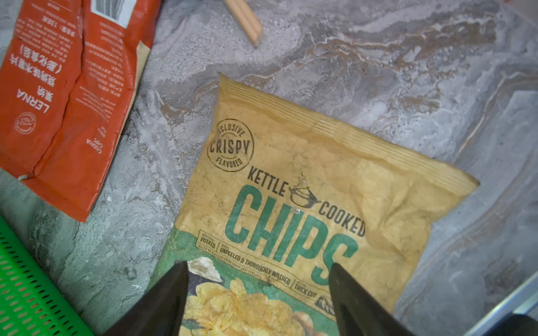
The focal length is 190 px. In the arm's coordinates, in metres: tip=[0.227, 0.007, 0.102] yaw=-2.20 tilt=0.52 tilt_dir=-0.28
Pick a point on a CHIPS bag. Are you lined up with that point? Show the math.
CHIPS bag: pixel (305, 195)
Spot straight below the gripper: (276, 226)
Error right in the image ≈ 0.027 m
Error up in the image ≈ 0.028 m
Image right, in the arm's axes = (cos(yaw), sin(yaw)) = (cos(-2.20), sin(-2.20)) = (-0.589, -0.808)
Image up, in the arm's axes = (-sin(yaw), cos(yaw)) = (0.808, -0.589)
Move = error right · image right + error up · image up = 0.027 · (-0.589, -0.808) + 0.028 · (0.808, -0.589) = (0.007, -0.038) m
New position = tip + move = (0.227, 0.007) + (0.007, -0.038) = (0.234, -0.031) m
Distance to move = √(0.007² + (-0.038)²) = 0.039 m
Lined up (within 0.02 m)? 0.039 ≥ 0.02, so no
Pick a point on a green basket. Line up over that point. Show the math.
Green basket: pixel (36, 312)
Spot straight below the gripper: (276, 226)
Error right in the image ≈ -0.247 m
Error up in the image ≈ -0.092 m
Image right, in the arm's axes = (cos(yaw), sin(yaw)) = (cos(-2.20), sin(-2.20)) = (-0.589, -0.808)
Image up, in the arm's axes = (-sin(yaw), cos(yaw)) = (0.808, -0.589)
Move = error right · image right + error up · image up = -0.247 · (-0.589, -0.808) + (-0.092) · (0.808, -0.589) = (0.071, 0.254) m
New position = tip + move = (0.227, 0.007) + (0.071, 0.254) = (0.298, 0.261) m
Distance to move = √(0.071² + 0.254²) = 0.264 m
Lined up already (within 0.02 m)? 0.264 ≥ 0.02, so no
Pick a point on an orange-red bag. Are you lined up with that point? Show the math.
Orange-red bag: pixel (66, 100)
Spot straight below the gripper: (276, 226)
Error right in the image ≈ -0.252 m
Error up in the image ≈ 0.124 m
Image right, in the arm's axes = (cos(yaw), sin(yaw)) = (cos(-2.20), sin(-2.20)) = (-0.589, -0.808)
Image up, in the arm's axes = (-sin(yaw), cos(yaw)) = (0.808, -0.589)
Move = error right · image right + error up · image up = -0.252 · (-0.589, -0.808) + 0.124 · (0.808, -0.589) = (0.249, 0.131) m
New position = tip + move = (0.227, 0.007) + (0.249, 0.131) = (0.476, 0.138) m
Distance to move = √(0.249² + 0.131²) = 0.281 m
Lined up (within 0.02 m)? 0.281 ≥ 0.02, so no
